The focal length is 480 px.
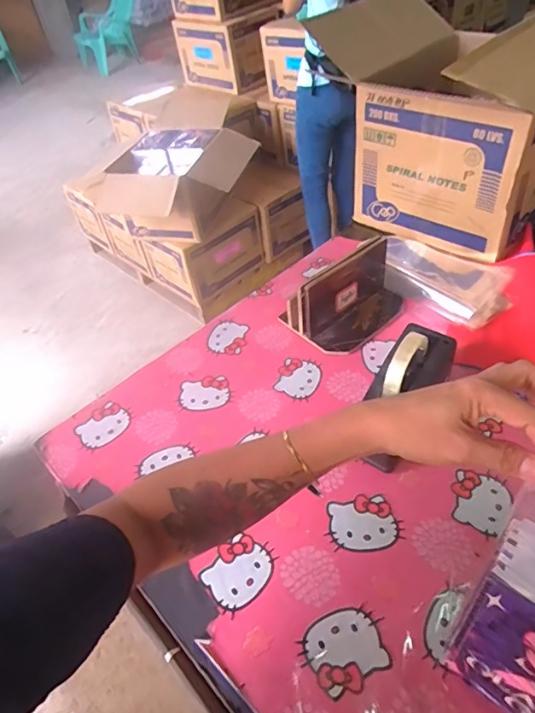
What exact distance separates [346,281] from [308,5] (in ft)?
5.040

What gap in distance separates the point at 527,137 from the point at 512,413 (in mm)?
645

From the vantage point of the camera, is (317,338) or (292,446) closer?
(292,446)

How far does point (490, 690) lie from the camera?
0.466m

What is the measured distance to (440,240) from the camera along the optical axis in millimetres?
1032

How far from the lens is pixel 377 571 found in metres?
0.574

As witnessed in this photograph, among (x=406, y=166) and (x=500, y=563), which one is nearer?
(x=500, y=563)

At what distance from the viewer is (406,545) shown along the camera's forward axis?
592 millimetres

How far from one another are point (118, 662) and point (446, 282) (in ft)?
4.178

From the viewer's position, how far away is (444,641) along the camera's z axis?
518 mm

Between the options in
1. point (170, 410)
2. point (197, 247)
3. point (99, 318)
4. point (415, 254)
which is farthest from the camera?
point (99, 318)

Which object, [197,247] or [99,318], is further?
[99,318]

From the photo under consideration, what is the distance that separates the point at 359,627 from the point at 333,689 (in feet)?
0.209

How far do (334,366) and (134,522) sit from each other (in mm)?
487

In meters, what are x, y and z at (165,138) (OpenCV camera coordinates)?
(-0.454, -0.970, 2.101)

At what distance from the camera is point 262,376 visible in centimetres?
80.6

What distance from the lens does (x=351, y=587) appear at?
0.564m

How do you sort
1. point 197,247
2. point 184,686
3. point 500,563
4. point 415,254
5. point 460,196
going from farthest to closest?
point 197,247
point 184,686
point 415,254
point 460,196
point 500,563

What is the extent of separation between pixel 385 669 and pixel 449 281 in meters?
0.643

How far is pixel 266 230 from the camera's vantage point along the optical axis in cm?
231.3

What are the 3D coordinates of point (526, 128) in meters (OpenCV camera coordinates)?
(0.420, -0.370, 0.757)

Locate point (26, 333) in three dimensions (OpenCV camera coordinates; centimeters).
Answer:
(-123.9, -12.4, 249.9)

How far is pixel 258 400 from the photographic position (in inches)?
30.63
